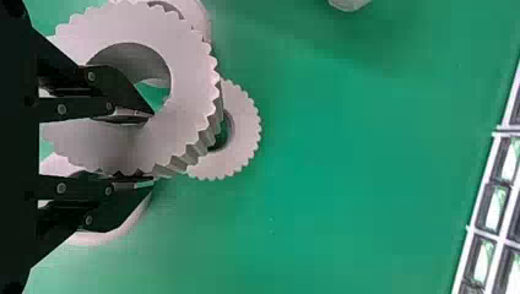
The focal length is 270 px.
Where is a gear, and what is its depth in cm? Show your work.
Position in the image: (225, 162)
Edges: (215, 177), (247, 93)
Span in pixels = sqrt((247 - 215)^2 + (177 - 93)^2) = 90 px
Physical span ≈ 9.4 cm
Distance from the camera = focal length * physical span / span in pixels = 270 * 9.4 / 90 = 28.2 cm
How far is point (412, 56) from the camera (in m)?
0.383
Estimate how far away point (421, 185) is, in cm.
40.3
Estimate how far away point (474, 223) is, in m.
0.421
